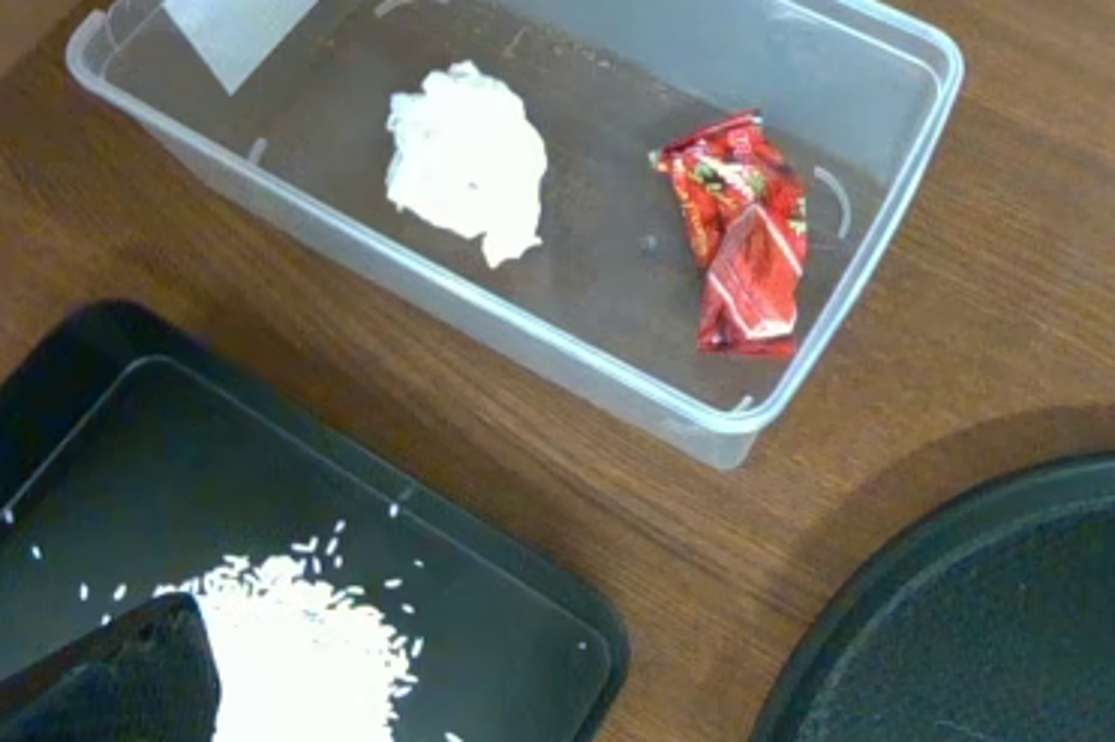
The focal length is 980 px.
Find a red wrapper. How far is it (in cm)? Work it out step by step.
Pixel: (731, 175)
Edges: (691, 251), (802, 223)
Apparent span = √((802 − 691)² + (251 − 223)²) = 114 px
True span ≈ 5.2 cm
Depth = focal length × true span / apparent span = 980 × 5.2 / 114 = 44.7 cm
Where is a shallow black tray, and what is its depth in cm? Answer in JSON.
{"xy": [130, 464], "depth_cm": 40.1}
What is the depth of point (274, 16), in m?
0.459
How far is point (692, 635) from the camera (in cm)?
37.9
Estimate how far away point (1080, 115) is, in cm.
48.6
